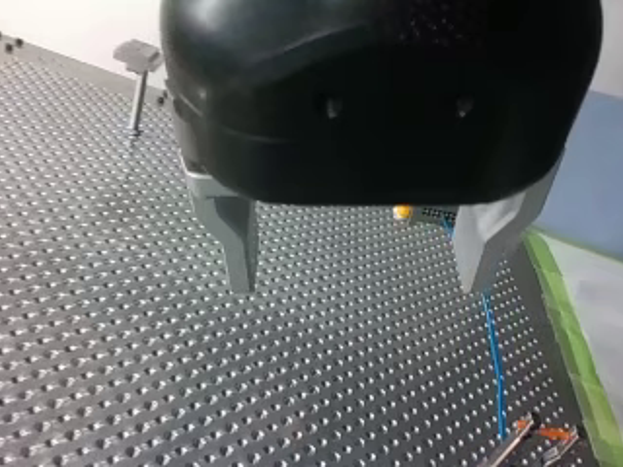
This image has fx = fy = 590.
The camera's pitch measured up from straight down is 59°.
